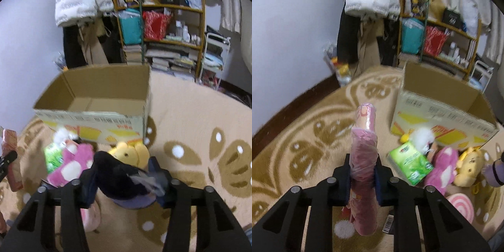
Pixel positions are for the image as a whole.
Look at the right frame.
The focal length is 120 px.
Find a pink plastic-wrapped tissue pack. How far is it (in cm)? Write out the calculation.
Pixel: (364, 147)
Opposite edges: (350, 169), (374, 169)
Size in pixels = 374 − 350 = 24 px
Actual size ≈ 1.9 cm
Depth = focal length × actual size / size in pixels = 120 × 1.9 / 24 = 9.5 cm
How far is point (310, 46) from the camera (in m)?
0.800
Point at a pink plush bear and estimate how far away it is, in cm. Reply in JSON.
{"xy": [441, 168], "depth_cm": 16.1}
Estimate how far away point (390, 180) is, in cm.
7.2
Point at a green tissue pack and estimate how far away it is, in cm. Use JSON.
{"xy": [410, 164], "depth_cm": 18.2}
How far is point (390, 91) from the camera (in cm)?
36.8
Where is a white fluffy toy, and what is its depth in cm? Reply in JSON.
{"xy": [422, 138], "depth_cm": 19.7}
